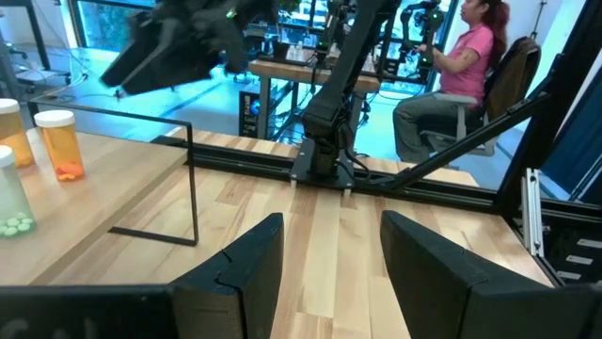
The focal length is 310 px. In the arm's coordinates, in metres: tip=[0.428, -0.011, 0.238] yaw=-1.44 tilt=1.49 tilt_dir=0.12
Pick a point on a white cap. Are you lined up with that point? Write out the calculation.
White cap: at (49, 119)
Where the gripper would land if it went straight down: below the image
Error right in the image ≈ -0.223 m
Error up in the image ≈ 0.157 m
Image right, in the arm's axes = (cos(yaw), sin(yaw)) = (cos(-1.44), sin(-1.44)) = (0.130, -0.991)
Image up, in the arm's axes = (-sin(yaw), cos(yaw)) = (0.991, 0.130)
Move = error right × image right + error up × image up = -0.223 × (0.130, -0.991) + 0.157 × (0.991, 0.130) = (0.127, 0.241) m
New position = tip + move = (0.428, -0.011) + (0.127, 0.241) = (0.555, 0.230) m
Length of the move = √(0.127² + 0.241²) = 0.272 m
Lined up (within 0.02 m)? 0.272 ≥ 0.02, so no
